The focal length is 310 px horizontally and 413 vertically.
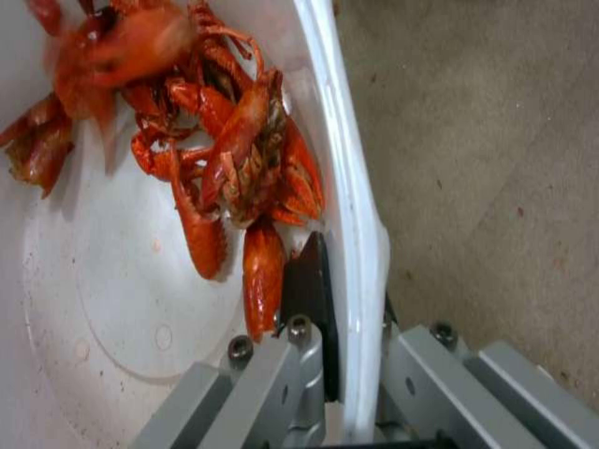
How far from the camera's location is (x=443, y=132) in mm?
641

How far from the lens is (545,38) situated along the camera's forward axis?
567mm

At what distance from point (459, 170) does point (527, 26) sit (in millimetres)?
229

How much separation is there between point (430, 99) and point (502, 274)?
315 mm

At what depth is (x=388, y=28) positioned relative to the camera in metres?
0.652

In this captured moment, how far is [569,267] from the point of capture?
0.596 meters

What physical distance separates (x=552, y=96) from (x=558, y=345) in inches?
14.93

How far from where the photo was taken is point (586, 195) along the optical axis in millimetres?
574

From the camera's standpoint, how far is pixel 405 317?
2.409ft

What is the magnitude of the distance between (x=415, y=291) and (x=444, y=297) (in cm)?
6.2

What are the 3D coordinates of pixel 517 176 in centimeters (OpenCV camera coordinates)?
(43.8, -7.2, 60.5)

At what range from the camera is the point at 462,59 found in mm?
614

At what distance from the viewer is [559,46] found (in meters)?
0.561

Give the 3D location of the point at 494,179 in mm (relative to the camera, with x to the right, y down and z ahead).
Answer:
(400, -68, 619)

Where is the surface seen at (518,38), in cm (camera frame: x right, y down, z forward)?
(42.3, -26.7, 58.0)

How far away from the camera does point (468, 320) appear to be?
68.2cm

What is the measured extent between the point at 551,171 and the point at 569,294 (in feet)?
0.627

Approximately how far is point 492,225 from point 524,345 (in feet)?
0.684
